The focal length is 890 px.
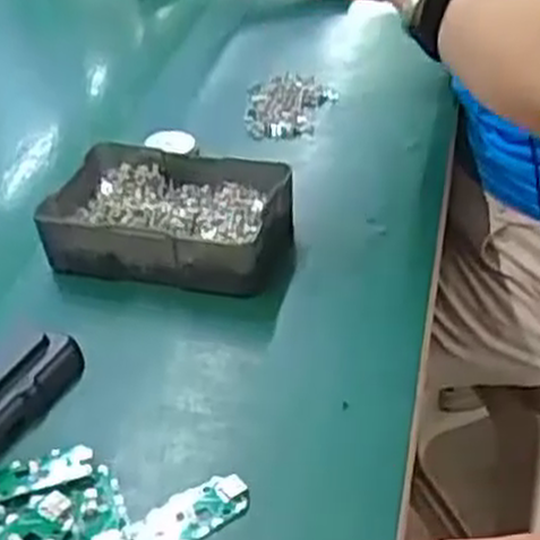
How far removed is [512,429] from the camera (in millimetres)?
1289

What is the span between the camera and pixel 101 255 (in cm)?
64.9

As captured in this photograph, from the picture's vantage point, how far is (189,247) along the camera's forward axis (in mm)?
620

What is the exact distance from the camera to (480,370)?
0.880m

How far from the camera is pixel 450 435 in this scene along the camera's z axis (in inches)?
52.89

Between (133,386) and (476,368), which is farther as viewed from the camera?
(476,368)

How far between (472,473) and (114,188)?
844 millimetres

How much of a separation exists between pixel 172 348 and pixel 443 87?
0.408 metres

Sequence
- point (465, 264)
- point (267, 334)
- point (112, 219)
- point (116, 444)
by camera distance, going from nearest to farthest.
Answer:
point (116, 444) < point (267, 334) < point (112, 219) < point (465, 264)

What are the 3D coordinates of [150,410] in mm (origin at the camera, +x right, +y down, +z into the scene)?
(-72, 86, 545)

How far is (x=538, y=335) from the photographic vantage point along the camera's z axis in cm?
83.1

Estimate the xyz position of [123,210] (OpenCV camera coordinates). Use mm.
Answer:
(-108, -42, 699)

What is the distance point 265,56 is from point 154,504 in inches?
24.45

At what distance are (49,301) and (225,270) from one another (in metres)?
0.131

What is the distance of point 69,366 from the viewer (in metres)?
0.571

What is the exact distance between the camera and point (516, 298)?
0.829 m

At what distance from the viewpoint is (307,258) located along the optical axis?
2.251 ft

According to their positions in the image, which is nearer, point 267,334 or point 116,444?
point 116,444

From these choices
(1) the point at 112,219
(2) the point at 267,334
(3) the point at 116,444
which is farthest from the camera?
(1) the point at 112,219

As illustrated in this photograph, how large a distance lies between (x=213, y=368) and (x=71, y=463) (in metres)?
0.112

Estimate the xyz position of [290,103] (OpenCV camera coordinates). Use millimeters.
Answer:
(22, -153, 869)

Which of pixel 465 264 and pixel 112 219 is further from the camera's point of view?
pixel 465 264

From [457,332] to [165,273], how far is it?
0.335 metres
